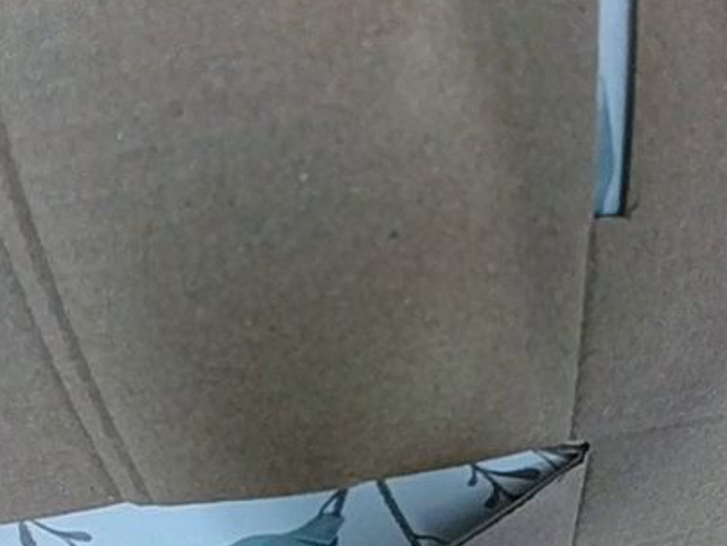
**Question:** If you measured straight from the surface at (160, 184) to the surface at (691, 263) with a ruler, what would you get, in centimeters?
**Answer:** about 6.3 centimeters

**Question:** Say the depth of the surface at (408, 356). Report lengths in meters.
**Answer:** about 0.072 meters

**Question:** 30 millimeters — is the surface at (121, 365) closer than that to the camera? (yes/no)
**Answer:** no

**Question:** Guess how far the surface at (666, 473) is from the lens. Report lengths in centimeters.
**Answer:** about 8.8 centimeters

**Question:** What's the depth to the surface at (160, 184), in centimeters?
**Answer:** about 6.0 centimeters

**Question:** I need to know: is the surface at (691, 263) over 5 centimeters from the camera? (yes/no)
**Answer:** yes

